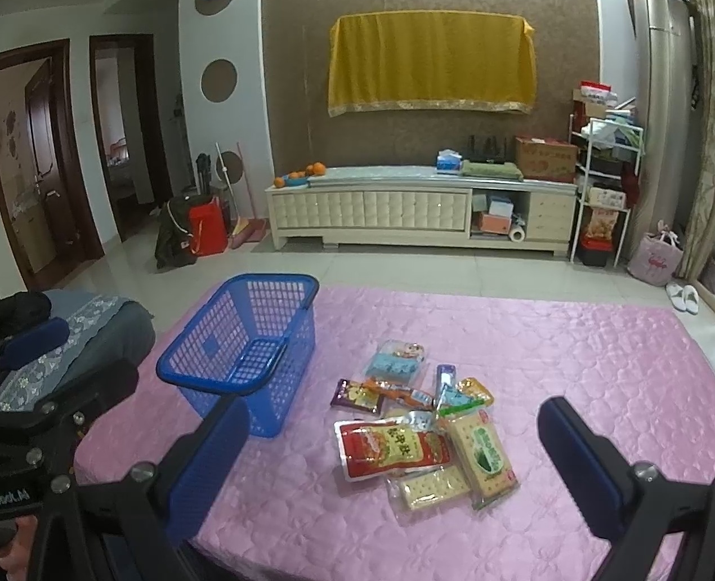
In this picture, how far from the camera is pixel (345,450) in centimeters? Roughly is fine. Digits only.
Answer:
37
Need the closer of pixel (624,438) and pixel (429,33) to the camera.
Answer:
pixel (624,438)
Tell me the distance from the viewpoint to pixel (329,171). I need it in centimeters. Roughly is fine. Digits only.
Answer:
180
Does pixel (485,200) or pixel (354,374) sit farther from the camera?
Answer:
pixel (485,200)
From this vantage point, how far off is pixel (634,111) in centimeters? Roughly is fine. Digits only.
Answer:
121
Pixel (634,111) to pixel (345,450), how far in centimeters? Roughly is fine. Digits only.
Answer:
204
What is the true 3D distance from pixel (429,33) to pixel (329,171) in centimeters? Roughly is fine. Digits only.
Answer:
95
